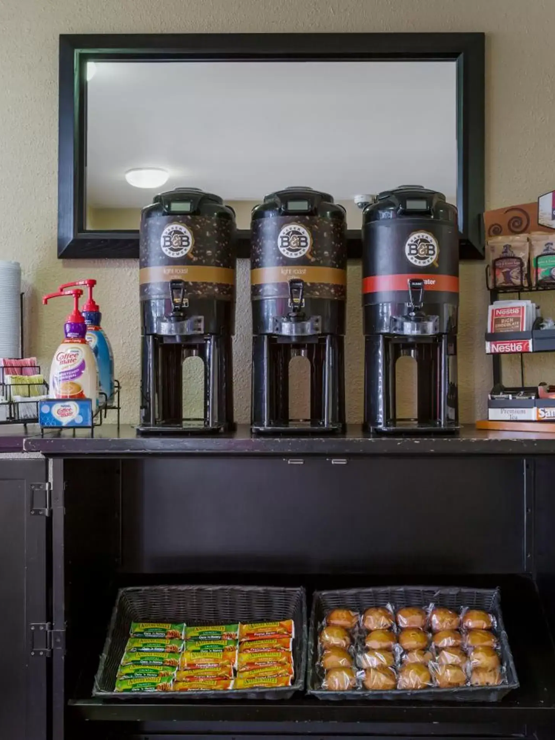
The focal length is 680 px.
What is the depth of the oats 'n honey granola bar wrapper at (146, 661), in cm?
143.6
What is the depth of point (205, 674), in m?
1.400
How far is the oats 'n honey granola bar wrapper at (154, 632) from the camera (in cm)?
152.5
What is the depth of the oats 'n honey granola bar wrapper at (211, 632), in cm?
152.7
